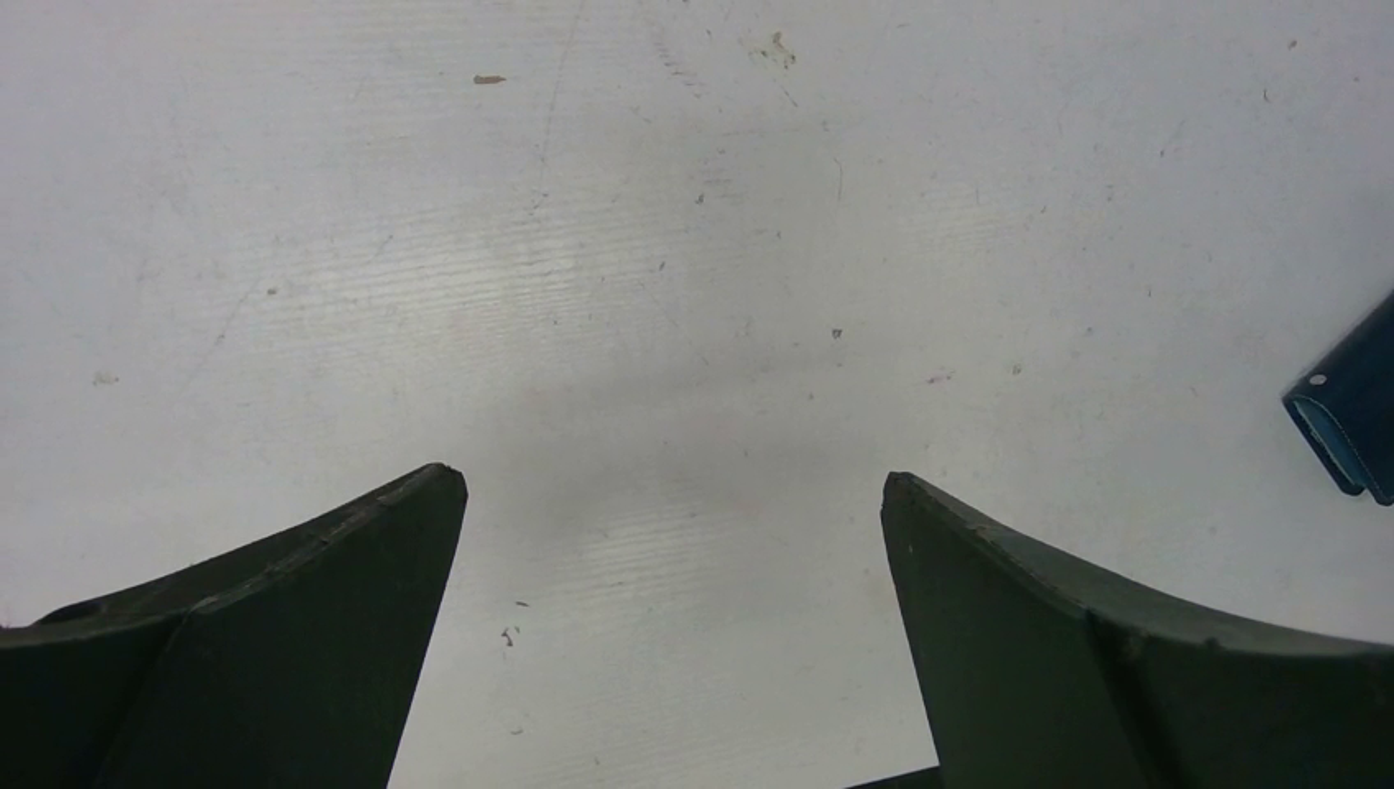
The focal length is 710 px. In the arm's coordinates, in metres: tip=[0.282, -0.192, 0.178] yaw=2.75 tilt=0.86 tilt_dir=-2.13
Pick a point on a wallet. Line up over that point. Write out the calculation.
Wallet: at (1338, 403)
Going straight down, the gripper lands at: (612, 423)
Error right in the picture ≈ 0.367 m
Error up in the picture ≈ 0.010 m
Picture right, in the arm's axes = (cos(yaw), sin(yaw)) = (cos(2.75), sin(2.75)) = (-0.924, 0.382)
Picture up, in the arm's axes = (-sin(yaw), cos(yaw)) = (-0.382, -0.924)
Move = error right * picture right + error up * picture up = 0.367 * (-0.924, 0.382) + 0.010 * (-0.382, -0.924) = (-0.343, 0.131) m
Target = tip + move = (0.282, -0.192) + (-0.343, 0.131) = (-0.061, -0.061) m
Distance to move = sqrt((-0.343)^2 + 0.131^2) = 0.367 m
Lined up already (within 0.02 m)? 0.367 >= 0.02, so no
